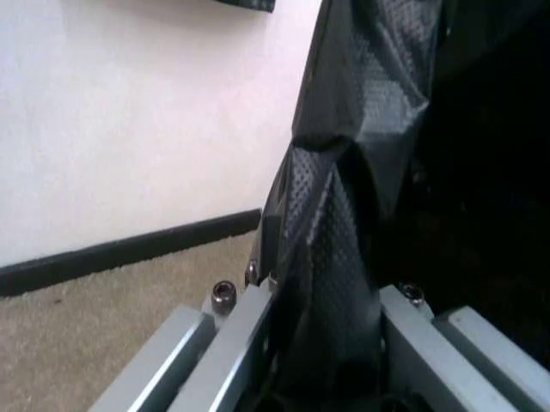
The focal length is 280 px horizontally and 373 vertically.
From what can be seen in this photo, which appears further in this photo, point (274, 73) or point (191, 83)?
point (274, 73)

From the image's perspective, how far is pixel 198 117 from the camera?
19.90 inches

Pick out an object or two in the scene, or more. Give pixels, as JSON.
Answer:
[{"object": "dimpled black film", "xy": [331, 258]}]

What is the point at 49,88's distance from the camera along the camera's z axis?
0.360m

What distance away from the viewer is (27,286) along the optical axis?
1.518 feet

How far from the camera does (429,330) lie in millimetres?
73

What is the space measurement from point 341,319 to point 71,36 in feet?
1.405

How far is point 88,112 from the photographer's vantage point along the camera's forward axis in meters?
0.399

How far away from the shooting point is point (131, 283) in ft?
1.774

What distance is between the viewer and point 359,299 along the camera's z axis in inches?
2.81

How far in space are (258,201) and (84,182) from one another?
0.376m

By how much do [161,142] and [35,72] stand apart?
0.179 m

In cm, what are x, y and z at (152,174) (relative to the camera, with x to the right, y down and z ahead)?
(-21.8, -4.4, 50.6)

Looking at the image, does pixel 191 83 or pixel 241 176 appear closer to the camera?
pixel 191 83

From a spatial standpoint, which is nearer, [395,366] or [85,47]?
[395,366]

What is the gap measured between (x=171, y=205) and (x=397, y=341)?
544mm

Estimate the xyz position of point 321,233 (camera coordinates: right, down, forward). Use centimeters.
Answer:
(1.2, 0.5, 7.0)

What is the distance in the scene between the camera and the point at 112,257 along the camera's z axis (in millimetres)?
534
